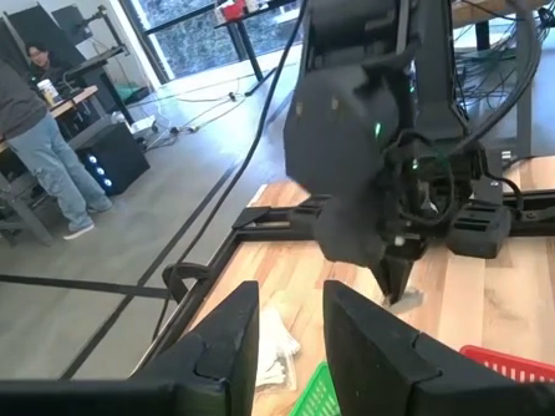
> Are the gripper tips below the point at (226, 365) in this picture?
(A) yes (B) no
(B)
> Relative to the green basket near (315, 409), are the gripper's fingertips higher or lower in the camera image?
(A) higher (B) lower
(A)
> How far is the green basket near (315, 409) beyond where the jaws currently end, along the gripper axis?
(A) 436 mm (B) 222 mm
(B)
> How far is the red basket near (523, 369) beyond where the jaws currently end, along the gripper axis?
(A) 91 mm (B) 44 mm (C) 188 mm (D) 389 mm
(C)
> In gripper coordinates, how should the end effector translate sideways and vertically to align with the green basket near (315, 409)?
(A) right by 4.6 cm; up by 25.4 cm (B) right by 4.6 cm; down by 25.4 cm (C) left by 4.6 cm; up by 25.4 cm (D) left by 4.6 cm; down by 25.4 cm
(B)
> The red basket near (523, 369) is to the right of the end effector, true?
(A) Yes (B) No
(A)
